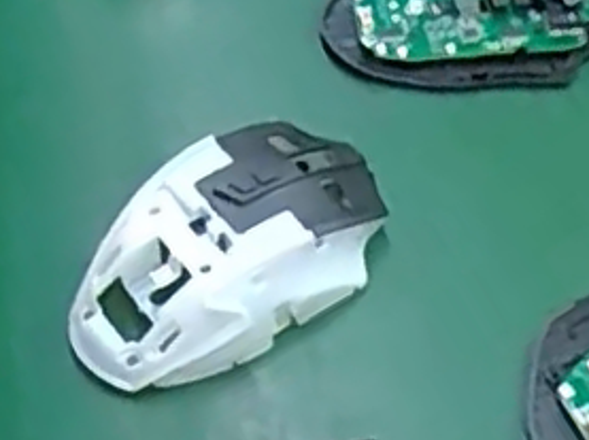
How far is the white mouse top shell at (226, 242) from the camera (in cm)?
40.3
